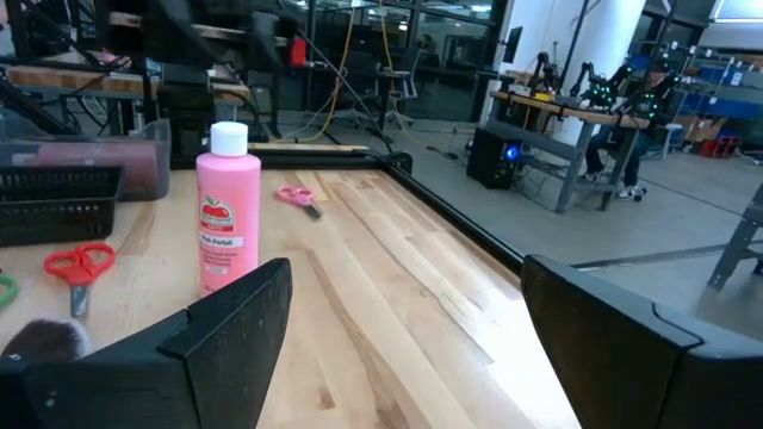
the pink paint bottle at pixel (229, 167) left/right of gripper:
left
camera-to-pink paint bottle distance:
29.4 centimeters
